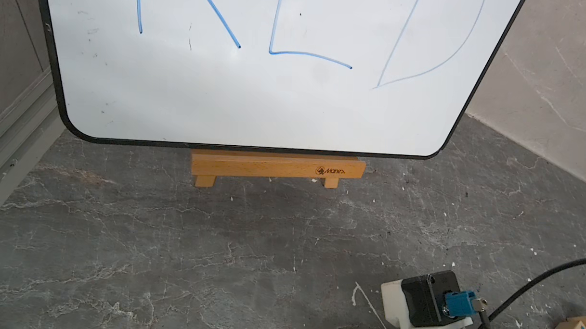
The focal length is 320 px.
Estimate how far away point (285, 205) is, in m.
0.38
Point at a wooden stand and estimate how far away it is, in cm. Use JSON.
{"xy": [275, 166], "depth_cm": 32.8}
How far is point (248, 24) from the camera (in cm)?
26.3
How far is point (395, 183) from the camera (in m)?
0.46
